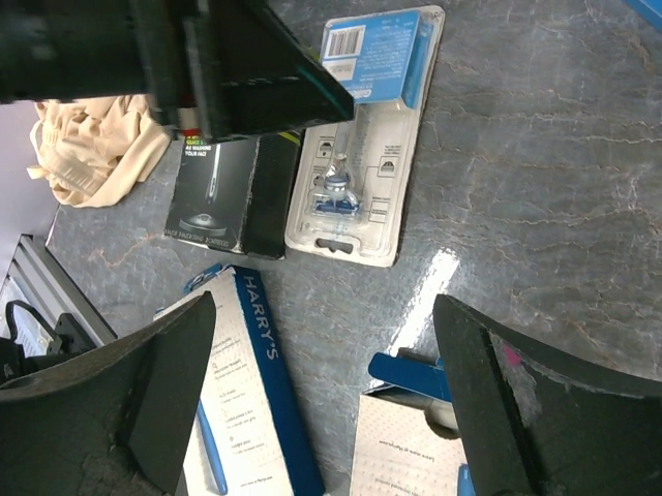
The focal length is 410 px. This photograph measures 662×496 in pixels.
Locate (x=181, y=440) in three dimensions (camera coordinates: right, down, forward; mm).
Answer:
(-42, 55, 114)

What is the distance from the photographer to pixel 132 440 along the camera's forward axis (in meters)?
0.086

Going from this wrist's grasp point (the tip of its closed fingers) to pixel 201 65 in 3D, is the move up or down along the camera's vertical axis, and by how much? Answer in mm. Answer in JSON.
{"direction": "up", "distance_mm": 95}

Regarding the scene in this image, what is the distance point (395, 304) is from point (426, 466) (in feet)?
0.342

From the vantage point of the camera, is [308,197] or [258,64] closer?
[258,64]

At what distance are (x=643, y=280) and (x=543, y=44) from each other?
15.7cm

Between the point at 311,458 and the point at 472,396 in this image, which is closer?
the point at 472,396

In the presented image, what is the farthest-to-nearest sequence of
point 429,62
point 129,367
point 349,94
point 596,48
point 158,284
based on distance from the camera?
point 158,284 → point 429,62 → point 596,48 → point 349,94 → point 129,367

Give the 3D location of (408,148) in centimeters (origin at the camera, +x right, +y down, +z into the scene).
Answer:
(5.8, -7.4, 29.7)

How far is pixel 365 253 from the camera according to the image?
0.305 meters

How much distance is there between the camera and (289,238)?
13.63 inches

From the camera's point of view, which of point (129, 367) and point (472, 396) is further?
point (472, 396)

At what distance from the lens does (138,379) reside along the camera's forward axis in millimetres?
89

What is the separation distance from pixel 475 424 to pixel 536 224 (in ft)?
0.571

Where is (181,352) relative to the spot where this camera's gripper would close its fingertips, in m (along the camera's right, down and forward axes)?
(-0.040, 0.009, -0.034)

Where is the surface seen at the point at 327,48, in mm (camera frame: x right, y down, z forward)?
(-2, -164, 329)

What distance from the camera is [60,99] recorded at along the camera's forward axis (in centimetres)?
18.0

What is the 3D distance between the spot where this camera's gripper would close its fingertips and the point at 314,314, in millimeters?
180

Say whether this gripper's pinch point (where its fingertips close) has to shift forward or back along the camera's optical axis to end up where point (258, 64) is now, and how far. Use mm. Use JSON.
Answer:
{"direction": "forward", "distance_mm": 38}

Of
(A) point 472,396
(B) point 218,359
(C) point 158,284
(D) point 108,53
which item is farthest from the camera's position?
(C) point 158,284

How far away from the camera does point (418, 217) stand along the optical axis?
0.947 feet

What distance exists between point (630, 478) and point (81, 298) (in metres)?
0.602

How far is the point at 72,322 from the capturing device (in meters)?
0.516

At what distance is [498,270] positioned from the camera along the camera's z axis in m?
0.255

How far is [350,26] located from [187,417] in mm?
309

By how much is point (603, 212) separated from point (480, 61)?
5.13 inches

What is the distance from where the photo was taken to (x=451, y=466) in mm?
226
